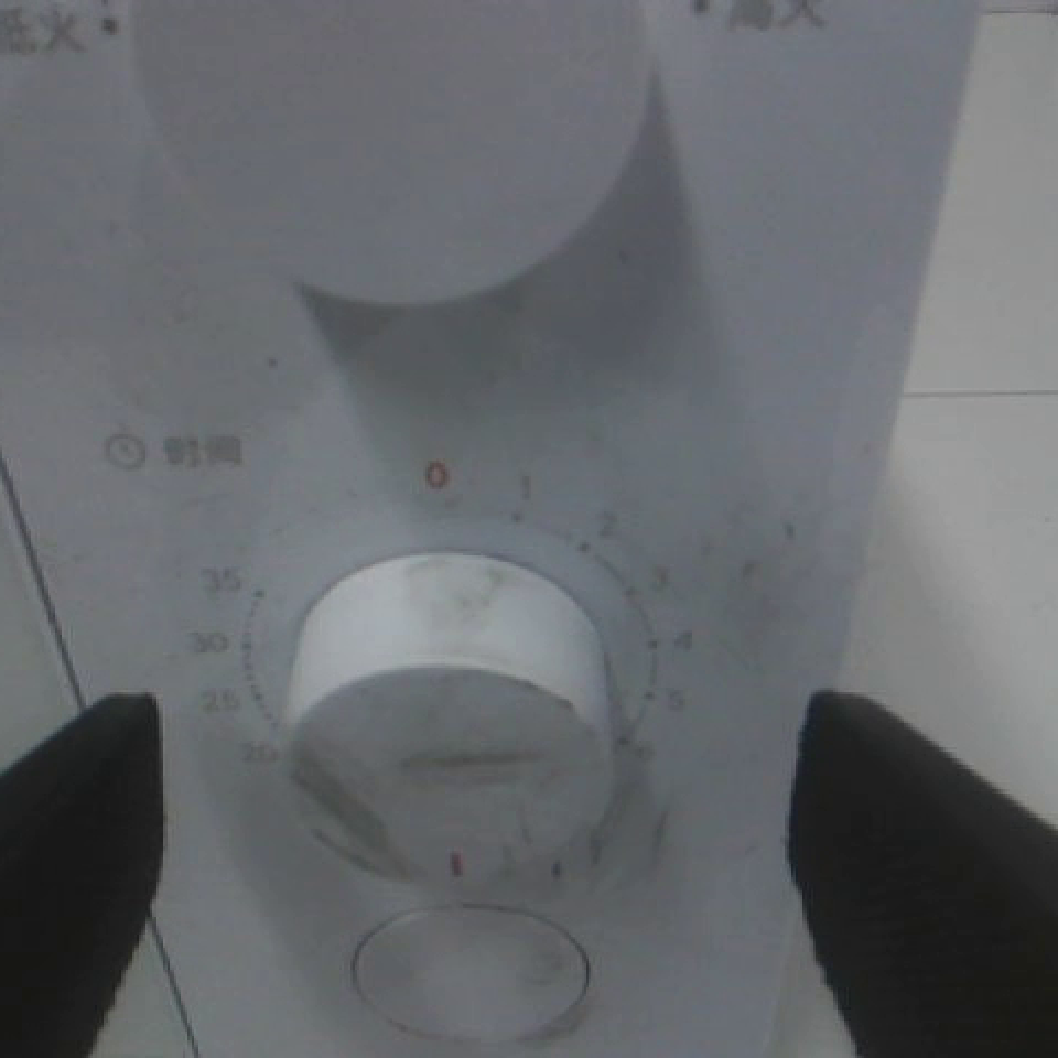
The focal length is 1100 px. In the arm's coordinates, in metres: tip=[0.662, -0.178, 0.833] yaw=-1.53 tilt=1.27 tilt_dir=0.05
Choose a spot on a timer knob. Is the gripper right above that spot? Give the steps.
Timer knob: at (450, 671)
Going straight down, the gripper lands at: (482, 771)
Gap right in the image ≈ -0.003 m
Gap up in the image ≈ 0.002 m
Image right, in the arm's axes = (cos(yaw), sin(yaw)) = (cos(-1.53), sin(-1.53)) = (0.041, -0.999)
Image up, in the arm's axes = (-sin(yaw), cos(yaw)) = (0.999, 0.041)
Move = gap right × image right + gap up × image up = -0.003 × (0.041, -0.999) + 0.002 × (0.999, 0.041) = (0.002, 0.003) m
Target = tip + move = (0.662, -0.178) + (0.002, 0.003) = (0.664, -0.175) m
Length of the move = √(0.002² + 0.003²) = 0.004 m
Lined up (within 0.02 m)? 0.004 < 0.02, so yes
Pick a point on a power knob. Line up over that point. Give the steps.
Power knob: at (393, 131)
Going straight down, the gripper lands at: (482, 771)
Gap right in the image ≈ -0.006 m
Gap up in the image ≈ 0.006 m
Image right, in the arm's axes = (cos(yaw), sin(yaw)) = (cos(-1.53), sin(-1.53)) = (0.041, -0.999)
Image up, in the arm's axes = (-sin(yaw), cos(yaw)) = (0.999, 0.041)
Move = gap right × image right + gap up × image up = -0.006 × (0.041, -0.999) + 0.006 × (0.999, 0.041) = (0.006, 0.006) m
Target = tip + move = (0.662, -0.178) + (0.006, 0.006) = (0.668, -0.172) m
Length of the move = √(0.006² + 0.006²) = 0.008 m
Lined up already (within 0.02 m)? 0.008 < 0.02, so yes
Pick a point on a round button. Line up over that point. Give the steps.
Round button: at (468, 968)
Going straight down, the gripper lands at: (482, 771)
Gap right in the image ≈ -0.002 m
Gap up in the image ≈ 0.012 m (measured in the arm's xy plane; from this camera angle, the point appears below the landing spot)
Image right, in the arm's axes = (cos(yaw), sin(yaw)) = (cos(-1.53), sin(-1.53)) = (0.041, -0.999)
Image up, in the arm's axes = (-sin(yaw), cos(yaw)) = (0.999, 0.041)
Move = gap right × image right + gap up × image up = -0.002 × (0.041, -0.999) + 0.012 × (0.999, 0.041) = (0.012, 0.002) m
Target = tip + move = (0.662, -0.178) + (0.012, 0.002) = (0.674, -0.176) m
Length of the move = √(0.012² + 0.002²) = 0.012 m
Lined up already (within 0.02 m)? 0.012 < 0.02, so yes
